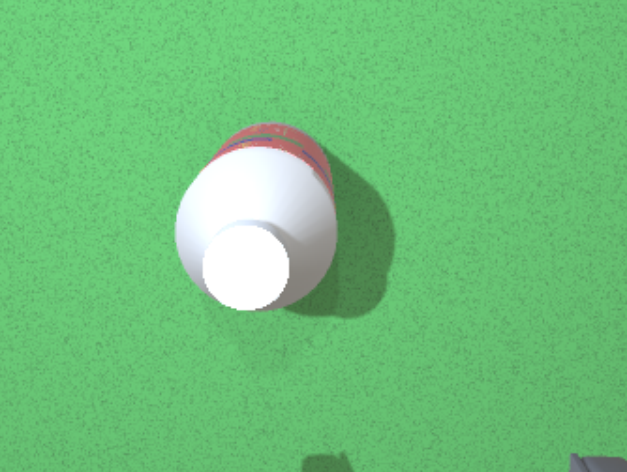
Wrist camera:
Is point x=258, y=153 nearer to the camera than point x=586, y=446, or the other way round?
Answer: Point x=258, y=153
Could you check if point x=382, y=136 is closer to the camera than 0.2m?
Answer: No
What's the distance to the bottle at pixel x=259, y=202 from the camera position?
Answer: 0.375m
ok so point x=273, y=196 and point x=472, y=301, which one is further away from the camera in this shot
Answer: Point x=472, y=301
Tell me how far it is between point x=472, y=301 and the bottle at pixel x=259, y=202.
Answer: 0.220m
